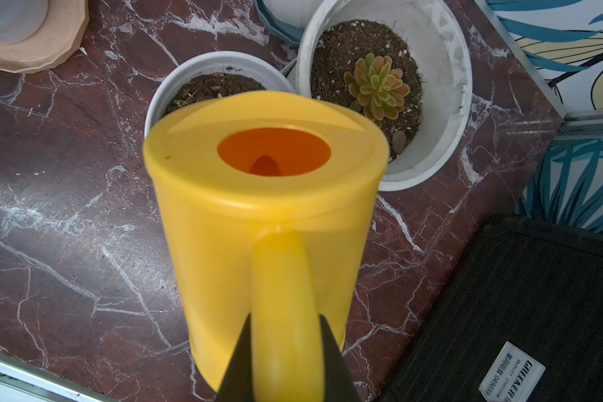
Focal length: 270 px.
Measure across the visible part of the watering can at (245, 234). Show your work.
True size ≈ 13.2 cm
Edges: (209, 384), (280, 92)
Size in the image = √((280 - 209)² + (384 - 92)²) = 301 px
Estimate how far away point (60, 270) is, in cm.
29.1
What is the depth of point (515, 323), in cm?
33.1
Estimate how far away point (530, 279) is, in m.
0.34
